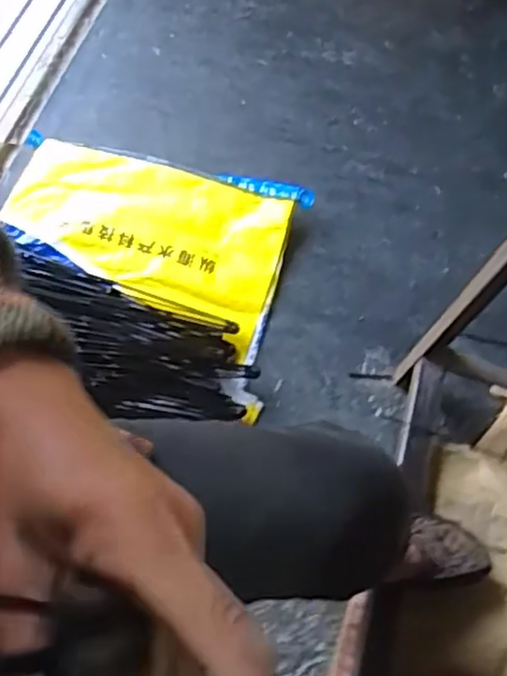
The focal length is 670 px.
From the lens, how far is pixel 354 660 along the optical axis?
935 millimetres

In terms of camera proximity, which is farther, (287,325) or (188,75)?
(188,75)

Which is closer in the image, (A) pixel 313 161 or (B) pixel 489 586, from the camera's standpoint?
(B) pixel 489 586

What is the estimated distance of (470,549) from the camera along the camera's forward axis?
0.879 meters

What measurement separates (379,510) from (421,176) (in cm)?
101.9

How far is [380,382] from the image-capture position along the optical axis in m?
1.153

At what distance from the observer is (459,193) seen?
133.4 centimetres

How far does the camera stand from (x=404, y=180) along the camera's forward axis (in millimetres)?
1340

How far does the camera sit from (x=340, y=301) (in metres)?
1.197

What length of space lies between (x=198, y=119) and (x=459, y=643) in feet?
3.348

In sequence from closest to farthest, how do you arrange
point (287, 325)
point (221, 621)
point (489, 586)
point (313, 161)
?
point (221, 621)
point (489, 586)
point (287, 325)
point (313, 161)

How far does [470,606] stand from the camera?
3.026 feet

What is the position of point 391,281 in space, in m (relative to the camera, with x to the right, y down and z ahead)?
(0.242, -0.110, 1.234)

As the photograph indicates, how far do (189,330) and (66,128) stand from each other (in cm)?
54.4

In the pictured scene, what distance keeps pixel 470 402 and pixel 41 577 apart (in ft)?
3.540

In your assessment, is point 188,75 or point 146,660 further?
point 188,75

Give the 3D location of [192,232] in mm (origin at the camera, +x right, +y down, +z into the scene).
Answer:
(-117, -200, 1211)

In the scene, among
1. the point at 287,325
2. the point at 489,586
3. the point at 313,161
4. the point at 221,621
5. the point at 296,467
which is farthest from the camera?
the point at 313,161

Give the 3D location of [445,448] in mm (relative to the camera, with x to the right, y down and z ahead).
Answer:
(267, 149, 1012)

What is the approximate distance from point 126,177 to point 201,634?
1.163m

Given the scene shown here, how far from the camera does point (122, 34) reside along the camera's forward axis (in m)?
1.458

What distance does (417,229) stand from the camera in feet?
4.234

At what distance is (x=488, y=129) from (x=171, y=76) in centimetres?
67.1
